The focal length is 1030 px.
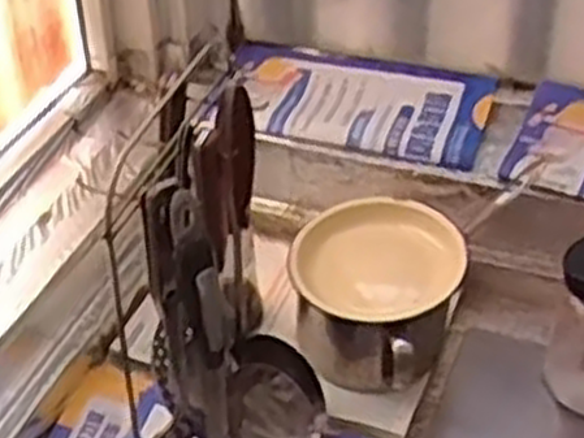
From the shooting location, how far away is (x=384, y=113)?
3.478 feet

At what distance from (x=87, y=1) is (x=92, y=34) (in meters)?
0.037

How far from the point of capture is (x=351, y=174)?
1029 mm

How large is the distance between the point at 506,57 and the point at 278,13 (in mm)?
250

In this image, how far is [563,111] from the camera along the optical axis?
1.007 m

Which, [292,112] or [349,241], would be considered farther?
[292,112]

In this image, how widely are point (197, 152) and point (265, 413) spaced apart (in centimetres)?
24.8

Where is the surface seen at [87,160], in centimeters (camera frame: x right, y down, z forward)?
(-20.1, -5.8, 100.7)

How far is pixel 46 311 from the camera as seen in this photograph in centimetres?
98.0

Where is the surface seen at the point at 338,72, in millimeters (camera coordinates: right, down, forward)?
(47, -149, 1063)

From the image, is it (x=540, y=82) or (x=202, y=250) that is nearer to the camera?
(x=202, y=250)

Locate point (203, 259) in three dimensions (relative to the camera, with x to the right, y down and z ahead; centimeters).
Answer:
(-5.2, 2.4, 60.6)

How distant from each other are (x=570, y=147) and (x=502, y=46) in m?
0.134

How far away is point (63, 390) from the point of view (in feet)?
3.011

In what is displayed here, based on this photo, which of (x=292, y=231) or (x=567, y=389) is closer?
(x=567, y=389)

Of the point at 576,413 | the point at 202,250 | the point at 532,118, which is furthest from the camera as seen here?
the point at 532,118

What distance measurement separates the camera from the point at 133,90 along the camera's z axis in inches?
43.80

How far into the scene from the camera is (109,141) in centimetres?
102.6

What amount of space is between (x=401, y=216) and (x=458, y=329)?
143mm

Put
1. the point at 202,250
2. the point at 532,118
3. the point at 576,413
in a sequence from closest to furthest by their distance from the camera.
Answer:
the point at 202,250 → the point at 576,413 → the point at 532,118

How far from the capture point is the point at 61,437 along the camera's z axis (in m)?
0.888

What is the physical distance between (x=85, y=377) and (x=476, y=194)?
1.321ft

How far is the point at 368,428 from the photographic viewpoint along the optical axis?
888 millimetres
